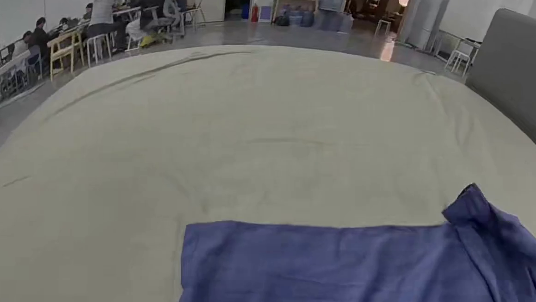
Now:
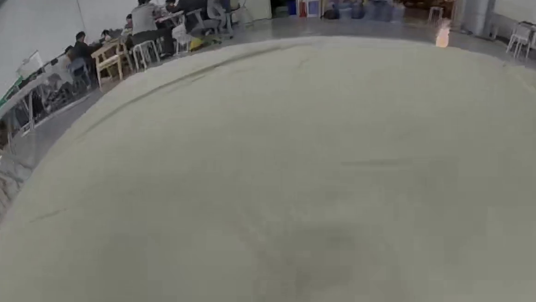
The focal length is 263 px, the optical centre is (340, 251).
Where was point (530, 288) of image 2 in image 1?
[361, 211]
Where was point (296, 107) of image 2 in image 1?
[221, 104]
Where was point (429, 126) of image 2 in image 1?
[316, 117]
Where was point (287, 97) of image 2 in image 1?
[216, 96]
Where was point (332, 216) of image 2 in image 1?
[229, 168]
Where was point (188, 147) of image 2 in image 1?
[140, 129]
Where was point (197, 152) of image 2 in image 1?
[146, 132]
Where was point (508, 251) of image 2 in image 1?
[348, 190]
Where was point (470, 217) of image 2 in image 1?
[324, 170]
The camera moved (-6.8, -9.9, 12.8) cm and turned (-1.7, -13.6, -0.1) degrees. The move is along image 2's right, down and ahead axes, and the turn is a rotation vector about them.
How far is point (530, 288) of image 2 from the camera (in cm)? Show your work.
Same point in image 1: (361, 211)
Lens distortion: too large to triangulate
Depth by eye ≈ 20.4 cm
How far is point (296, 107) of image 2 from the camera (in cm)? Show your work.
Same point in image 1: (221, 104)
Lens distortion: too large to triangulate
Depth by eye ≈ 38.7 cm
